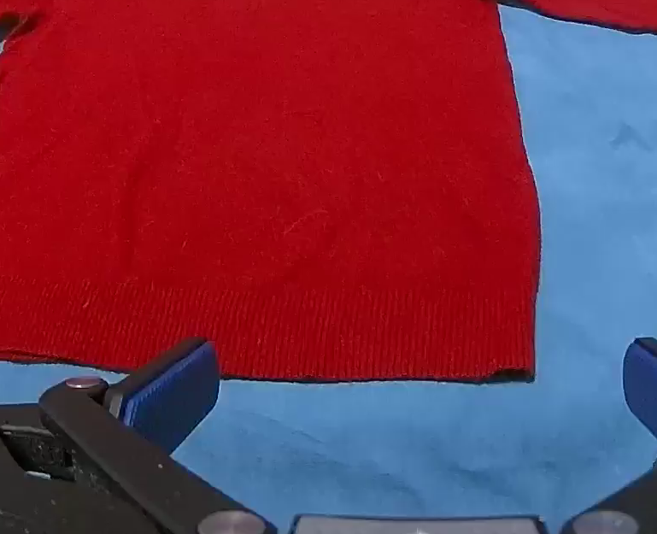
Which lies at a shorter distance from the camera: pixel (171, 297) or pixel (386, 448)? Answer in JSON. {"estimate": "pixel (386, 448)"}
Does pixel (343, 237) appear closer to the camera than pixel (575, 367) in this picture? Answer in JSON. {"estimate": false}
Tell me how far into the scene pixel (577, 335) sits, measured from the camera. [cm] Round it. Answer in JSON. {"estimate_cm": 32}
